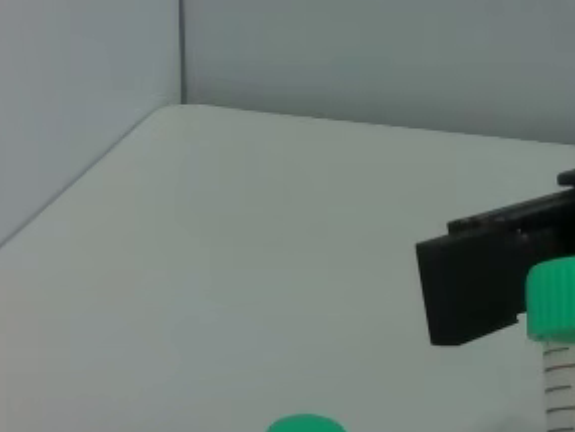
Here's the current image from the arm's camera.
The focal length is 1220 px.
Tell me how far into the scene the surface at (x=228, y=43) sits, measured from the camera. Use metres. About 0.813 metres.
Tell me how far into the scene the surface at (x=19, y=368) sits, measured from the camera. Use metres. About 0.522 metres.
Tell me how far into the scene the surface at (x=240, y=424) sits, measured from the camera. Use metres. About 0.489 metres.
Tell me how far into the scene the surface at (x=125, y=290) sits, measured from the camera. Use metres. About 0.587 metres.
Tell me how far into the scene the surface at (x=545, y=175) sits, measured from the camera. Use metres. About 0.729 metres.
